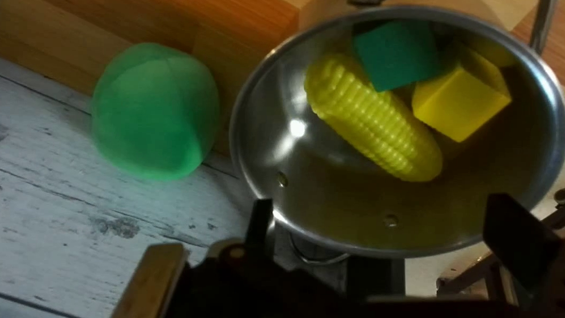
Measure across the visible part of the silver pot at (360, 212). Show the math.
Actual size ~ 12.5 cm
Opposite edges: (232, 158), (563, 104)
Apparent size = sqrt((563 - 232)**2 + (158 - 104)**2) = 335 px
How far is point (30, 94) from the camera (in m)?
0.218
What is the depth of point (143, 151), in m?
0.183
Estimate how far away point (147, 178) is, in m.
0.196
